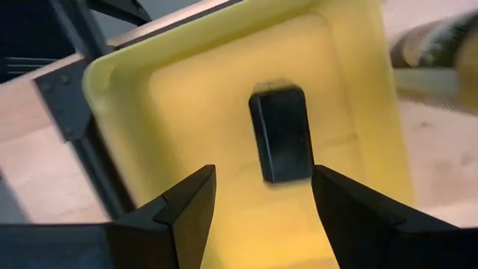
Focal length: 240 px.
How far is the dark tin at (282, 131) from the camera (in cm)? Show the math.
True size ≈ 3.1 cm
Edges: (254, 135), (308, 128)
Size in the image = √((308 − 254)² + (135 − 128)²) = 54 px
Distance from the camera = focal length × true size / size in the image = 240 × 3.1 / 54 = 13.8 cm
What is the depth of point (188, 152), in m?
0.236
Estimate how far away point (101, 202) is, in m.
0.243
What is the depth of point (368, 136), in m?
0.213
